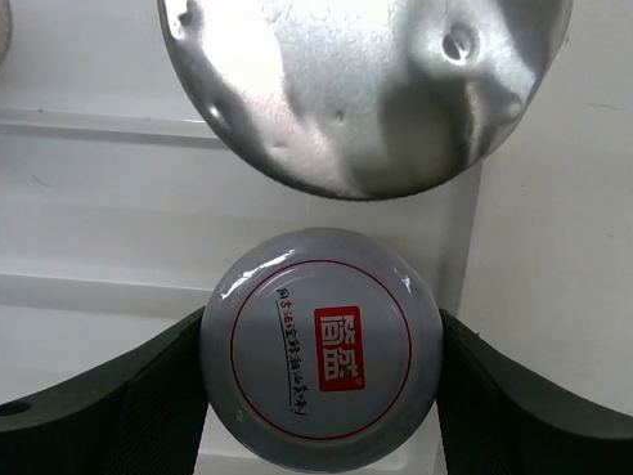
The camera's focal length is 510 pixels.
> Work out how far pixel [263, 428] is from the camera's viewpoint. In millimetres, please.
117 millimetres
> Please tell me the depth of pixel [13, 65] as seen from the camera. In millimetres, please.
227 millimetres
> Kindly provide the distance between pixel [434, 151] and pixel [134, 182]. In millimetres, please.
193 millimetres
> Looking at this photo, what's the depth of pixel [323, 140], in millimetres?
74 millimetres
